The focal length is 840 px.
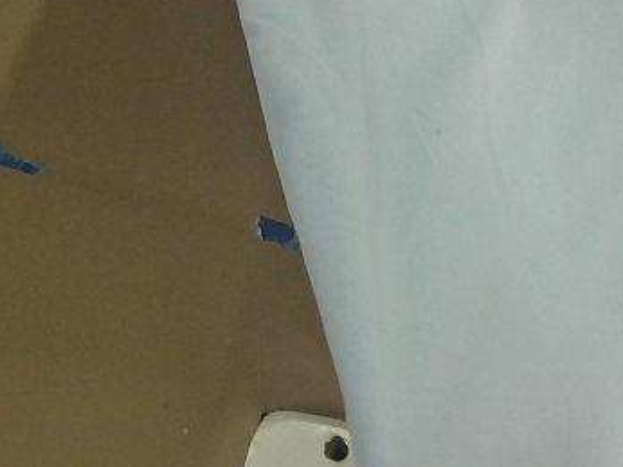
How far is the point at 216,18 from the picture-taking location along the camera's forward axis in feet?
1.23

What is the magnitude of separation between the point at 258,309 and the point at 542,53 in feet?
0.58

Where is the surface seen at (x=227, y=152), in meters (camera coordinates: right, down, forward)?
(-0.038, -0.037, 0.384)

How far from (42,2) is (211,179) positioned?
0.10 m

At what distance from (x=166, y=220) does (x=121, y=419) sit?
0.09 meters

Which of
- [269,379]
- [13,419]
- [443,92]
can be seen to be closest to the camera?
[443,92]

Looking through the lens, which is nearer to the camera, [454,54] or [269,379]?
[454,54]

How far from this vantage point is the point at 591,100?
380mm

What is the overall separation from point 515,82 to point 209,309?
17.3cm

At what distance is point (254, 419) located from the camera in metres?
0.40

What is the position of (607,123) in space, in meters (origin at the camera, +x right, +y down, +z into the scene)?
(0.137, -0.051, 0.382)

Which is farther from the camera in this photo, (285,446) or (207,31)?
(285,446)

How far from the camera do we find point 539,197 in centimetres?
36.0

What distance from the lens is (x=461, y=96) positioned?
0.35 m

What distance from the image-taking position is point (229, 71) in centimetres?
37.9

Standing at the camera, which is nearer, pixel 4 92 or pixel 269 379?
pixel 4 92

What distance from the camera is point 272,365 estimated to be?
0.40 meters

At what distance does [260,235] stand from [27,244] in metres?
0.10

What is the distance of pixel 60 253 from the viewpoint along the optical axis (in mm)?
370

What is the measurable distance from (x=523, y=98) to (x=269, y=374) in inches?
6.83

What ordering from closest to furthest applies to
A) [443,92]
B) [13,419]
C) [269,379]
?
[443,92] → [13,419] → [269,379]

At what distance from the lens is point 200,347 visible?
0.39 m

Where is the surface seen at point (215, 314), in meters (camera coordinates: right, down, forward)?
(-0.045, 0.037, 0.393)
